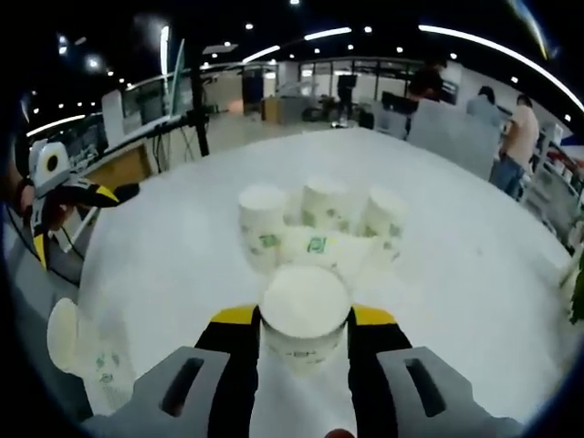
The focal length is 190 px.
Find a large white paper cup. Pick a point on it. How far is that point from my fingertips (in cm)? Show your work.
Where the fingertips would meet: pixel (317, 300), depth ~ 12.8 cm
Large white paper cup: pixel (325, 196), depth ~ 20.1 cm
Ahead = object depth - fingertip depth = 20.1 - 12.8 = 7.3 cm
Right of the fingertips ~ 1.3 cm
Down from the fingertips ~ -8.2 cm
Straight-line distance = sqrt(ahead**2 + right**2 + down**2) = sqrt(7.3**2 + 1.3**2 + (-8.2)**2) = 11.1 cm
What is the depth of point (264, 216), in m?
0.180
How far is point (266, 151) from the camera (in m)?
0.561
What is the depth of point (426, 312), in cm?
16.8
